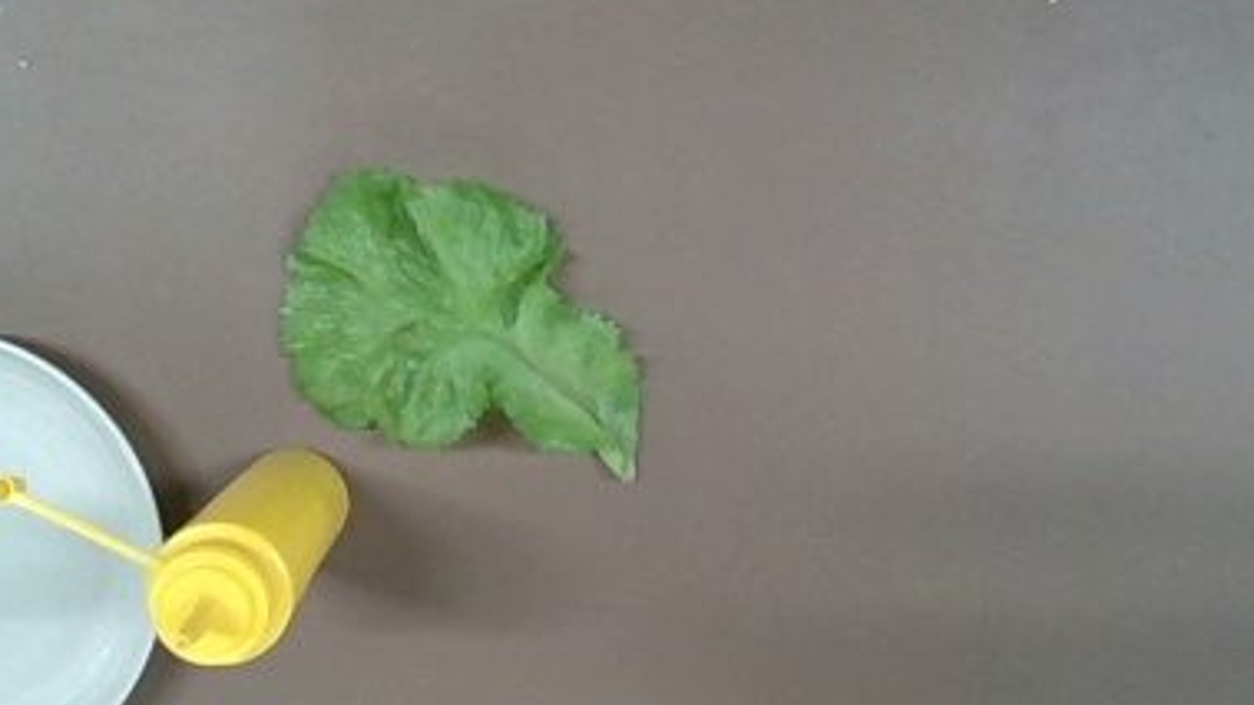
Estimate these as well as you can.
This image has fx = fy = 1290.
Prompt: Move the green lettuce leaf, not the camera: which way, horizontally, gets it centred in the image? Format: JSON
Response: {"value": "right"}

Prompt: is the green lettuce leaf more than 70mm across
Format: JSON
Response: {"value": true}

